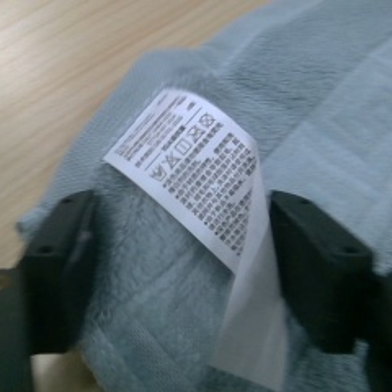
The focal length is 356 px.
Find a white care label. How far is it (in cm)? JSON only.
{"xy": [191, 175], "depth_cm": 10.3}
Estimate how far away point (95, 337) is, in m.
0.085
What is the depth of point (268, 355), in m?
0.084
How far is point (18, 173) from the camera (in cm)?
12.8
